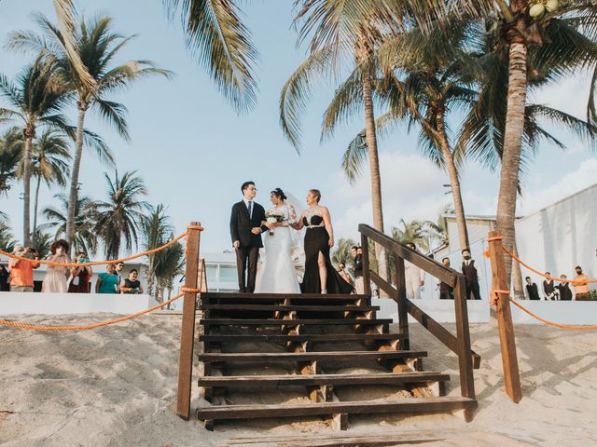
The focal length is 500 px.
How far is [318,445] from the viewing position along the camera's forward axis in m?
3.65

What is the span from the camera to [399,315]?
19.6 feet

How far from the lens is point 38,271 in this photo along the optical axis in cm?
2484

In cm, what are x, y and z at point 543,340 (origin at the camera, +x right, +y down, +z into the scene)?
(340, 163, 694)

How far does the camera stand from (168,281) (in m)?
39.5

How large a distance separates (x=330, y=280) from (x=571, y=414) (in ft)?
11.7

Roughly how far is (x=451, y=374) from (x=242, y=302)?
263 cm

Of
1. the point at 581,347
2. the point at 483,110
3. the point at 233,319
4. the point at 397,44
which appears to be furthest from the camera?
the point at 483,110

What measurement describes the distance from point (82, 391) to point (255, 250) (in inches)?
151

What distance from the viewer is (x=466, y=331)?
5.02 metres

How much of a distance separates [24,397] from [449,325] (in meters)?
5.92

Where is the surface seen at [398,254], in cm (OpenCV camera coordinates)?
(119, 37, 592)

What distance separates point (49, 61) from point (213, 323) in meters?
17.4

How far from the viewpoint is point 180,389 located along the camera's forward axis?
13.8 ft

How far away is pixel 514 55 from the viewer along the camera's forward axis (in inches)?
348

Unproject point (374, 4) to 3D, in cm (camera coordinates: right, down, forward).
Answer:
(91, -264, 601)

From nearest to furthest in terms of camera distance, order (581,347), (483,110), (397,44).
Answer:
1. (581,347)
2. (397,44)
3. (483,110)

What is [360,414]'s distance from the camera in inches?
180

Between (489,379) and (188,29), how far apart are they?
6498mm

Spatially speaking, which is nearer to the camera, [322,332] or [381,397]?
[381,397]

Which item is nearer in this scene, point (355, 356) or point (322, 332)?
point (355, 356)

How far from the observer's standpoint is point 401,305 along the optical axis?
6.00 meters

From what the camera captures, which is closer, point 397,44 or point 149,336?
point 149,336
